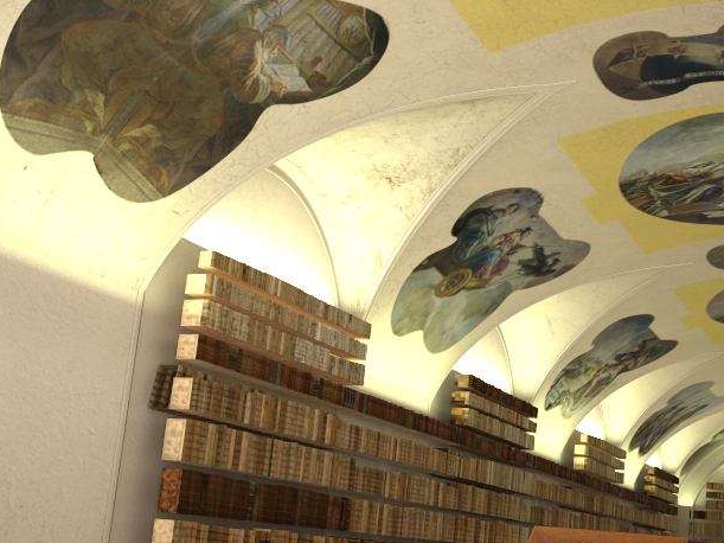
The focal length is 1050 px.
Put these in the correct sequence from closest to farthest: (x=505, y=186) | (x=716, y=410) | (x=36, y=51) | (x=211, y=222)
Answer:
(x=36, y=51) → (x=211, y=222) → (x=505, y=186) → (x=716, y=410)

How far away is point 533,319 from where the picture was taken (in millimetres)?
21469

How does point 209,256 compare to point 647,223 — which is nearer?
point 209,256

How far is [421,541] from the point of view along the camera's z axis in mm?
18175

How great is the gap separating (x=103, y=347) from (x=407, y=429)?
22.1ft

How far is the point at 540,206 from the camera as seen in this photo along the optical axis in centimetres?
1587

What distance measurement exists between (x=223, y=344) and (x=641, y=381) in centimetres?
1833

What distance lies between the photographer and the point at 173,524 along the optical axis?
11297mm

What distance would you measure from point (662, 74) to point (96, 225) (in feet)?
22.1

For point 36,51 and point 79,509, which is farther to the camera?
point 79,509

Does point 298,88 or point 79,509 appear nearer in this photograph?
point 79,509

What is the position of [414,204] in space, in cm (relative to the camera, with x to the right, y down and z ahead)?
(73, -93, 1473)

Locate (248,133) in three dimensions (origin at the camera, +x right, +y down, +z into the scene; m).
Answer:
(-1.23, -1.49, 11.68)

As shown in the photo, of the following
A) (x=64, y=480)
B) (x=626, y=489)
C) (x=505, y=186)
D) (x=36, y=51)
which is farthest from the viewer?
(x=626, y=489)

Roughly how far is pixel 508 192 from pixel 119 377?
646cm

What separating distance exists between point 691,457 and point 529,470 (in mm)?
16091

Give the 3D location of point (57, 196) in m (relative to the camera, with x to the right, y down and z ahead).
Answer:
(-2.93, -0.71, 10.43)

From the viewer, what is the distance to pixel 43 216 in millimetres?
10385

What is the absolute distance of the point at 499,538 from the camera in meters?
19.8

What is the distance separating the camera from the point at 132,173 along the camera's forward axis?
11.0 m

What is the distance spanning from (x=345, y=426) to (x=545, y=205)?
4.55 meters

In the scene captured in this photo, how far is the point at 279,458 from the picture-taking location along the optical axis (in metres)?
13.0

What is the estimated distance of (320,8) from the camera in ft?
34.8
